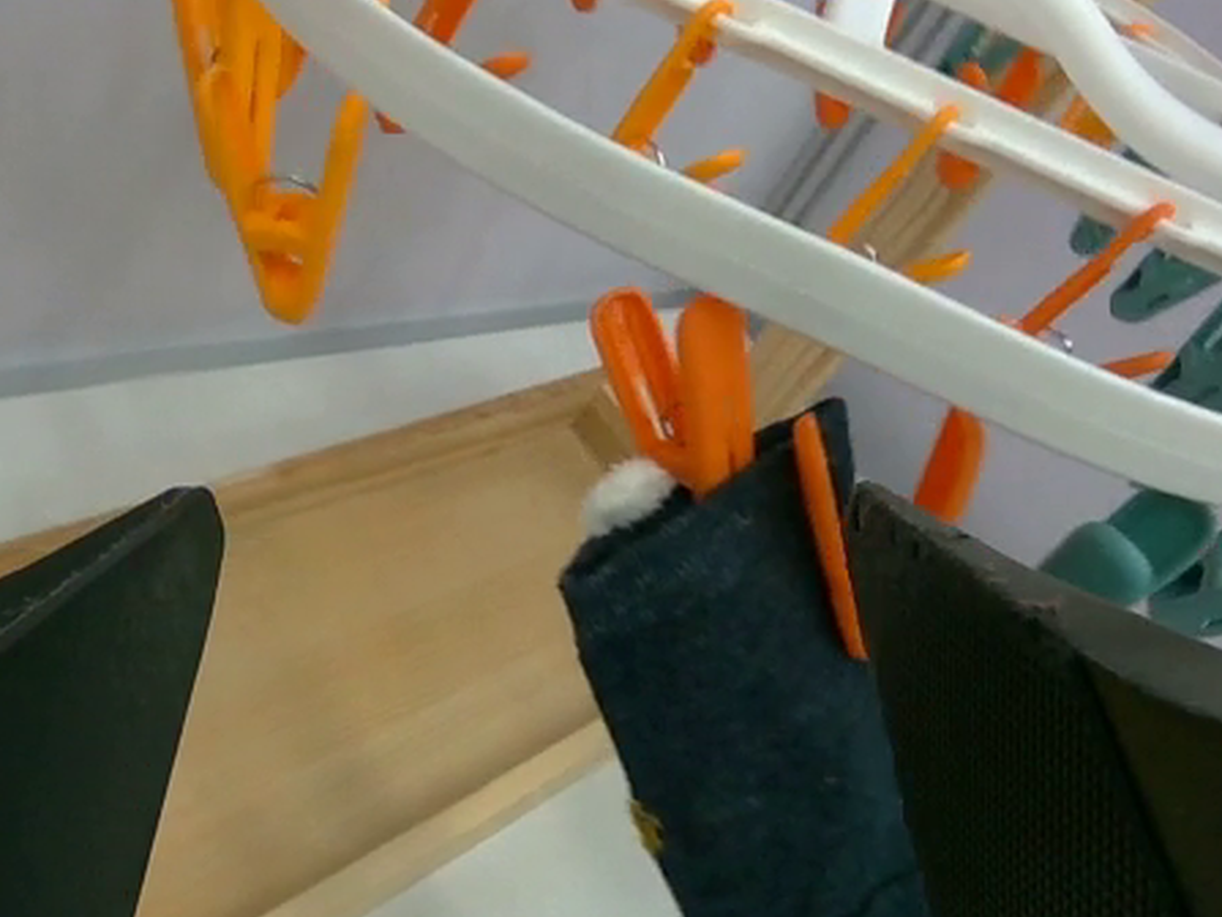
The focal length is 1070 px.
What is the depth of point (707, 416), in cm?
20.3
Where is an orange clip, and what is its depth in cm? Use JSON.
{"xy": [683, 399], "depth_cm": 20.6}
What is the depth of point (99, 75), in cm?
55.3
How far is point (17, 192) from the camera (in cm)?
58.4
